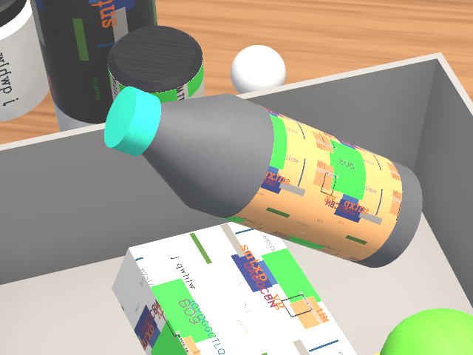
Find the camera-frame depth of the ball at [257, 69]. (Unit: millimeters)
Roughly 650mm from the viewpoint.
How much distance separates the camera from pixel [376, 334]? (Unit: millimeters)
About 551mm.
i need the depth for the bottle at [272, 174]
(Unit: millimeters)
Close to 442mm.
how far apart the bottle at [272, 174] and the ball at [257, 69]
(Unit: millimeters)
roughly 220mm
